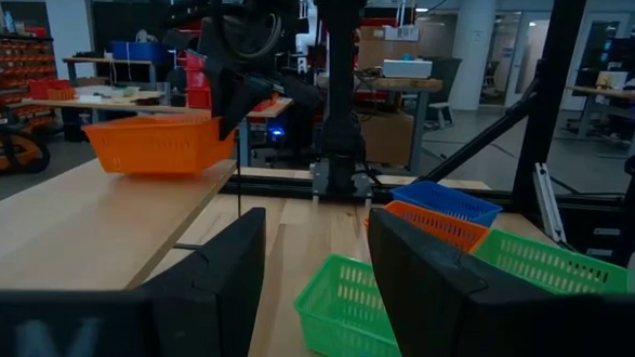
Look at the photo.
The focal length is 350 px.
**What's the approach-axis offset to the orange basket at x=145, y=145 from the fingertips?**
274 millimeters.

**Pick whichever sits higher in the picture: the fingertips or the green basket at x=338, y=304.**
The fingertips.

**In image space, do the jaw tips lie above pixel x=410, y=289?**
Yes.

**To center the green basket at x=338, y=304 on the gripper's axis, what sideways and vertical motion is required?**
Right: 47 millimeters, down: 254 millimeters.

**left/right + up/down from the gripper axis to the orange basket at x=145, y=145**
Left: 172 millimeters, down: 55 millimeters.

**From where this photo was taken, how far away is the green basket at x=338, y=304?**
433 millimeters.

